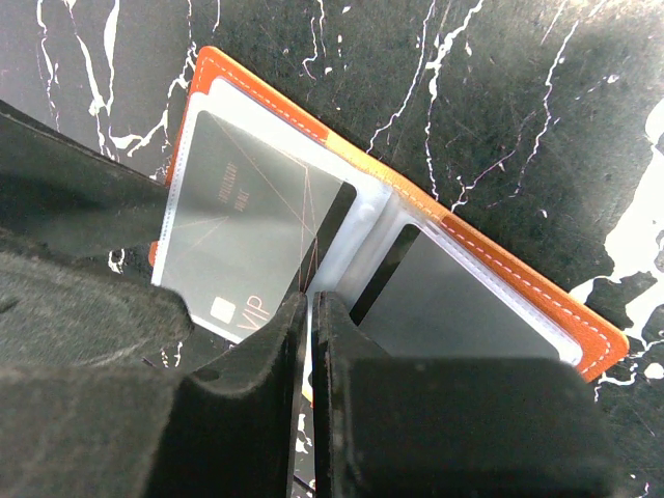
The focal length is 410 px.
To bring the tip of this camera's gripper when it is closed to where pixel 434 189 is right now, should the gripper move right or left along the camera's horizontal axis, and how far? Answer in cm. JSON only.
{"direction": "right", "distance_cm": 3.8}

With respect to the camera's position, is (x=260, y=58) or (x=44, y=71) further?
(x=44, y=71)

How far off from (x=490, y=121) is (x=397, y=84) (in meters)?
0.027

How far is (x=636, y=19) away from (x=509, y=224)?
5.2 cm

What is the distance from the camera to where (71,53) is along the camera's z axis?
0.584 ft

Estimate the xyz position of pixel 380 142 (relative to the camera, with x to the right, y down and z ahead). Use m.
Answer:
(0.014, -0.033, 0.123)

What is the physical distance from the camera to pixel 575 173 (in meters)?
0.100

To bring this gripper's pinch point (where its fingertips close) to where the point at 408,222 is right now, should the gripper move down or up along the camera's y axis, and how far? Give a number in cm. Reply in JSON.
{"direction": "up", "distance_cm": 2.6}

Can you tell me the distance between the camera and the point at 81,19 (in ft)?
0.549

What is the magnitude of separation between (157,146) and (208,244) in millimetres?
56

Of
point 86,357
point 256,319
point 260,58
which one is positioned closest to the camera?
point 86,357

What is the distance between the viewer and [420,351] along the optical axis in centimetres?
13.0

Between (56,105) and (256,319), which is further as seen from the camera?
(56,105)

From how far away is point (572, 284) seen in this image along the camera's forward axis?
11.0 centimetres

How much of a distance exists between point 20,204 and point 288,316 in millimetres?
98

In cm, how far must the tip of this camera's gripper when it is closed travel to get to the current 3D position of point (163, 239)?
6.0

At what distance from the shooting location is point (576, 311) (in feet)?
0.354

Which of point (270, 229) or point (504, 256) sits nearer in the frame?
point (504, 256)

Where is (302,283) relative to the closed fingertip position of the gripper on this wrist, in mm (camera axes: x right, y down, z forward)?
(-3, -6, -4)

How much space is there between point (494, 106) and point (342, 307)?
69mm

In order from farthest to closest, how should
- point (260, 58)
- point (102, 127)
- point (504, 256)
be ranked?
point (102, 127) → point (260, 58) → point (504, 256)

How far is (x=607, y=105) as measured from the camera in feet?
0.303

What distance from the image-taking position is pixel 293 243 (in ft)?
0.454

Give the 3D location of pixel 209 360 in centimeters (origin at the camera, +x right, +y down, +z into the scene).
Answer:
(-6.3, 5.5, 20.8)

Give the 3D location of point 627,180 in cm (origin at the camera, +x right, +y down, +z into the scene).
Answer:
(7.0, -1.7, 9.5)

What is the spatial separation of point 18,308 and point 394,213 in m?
0.093

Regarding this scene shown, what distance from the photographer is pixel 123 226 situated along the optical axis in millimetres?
146
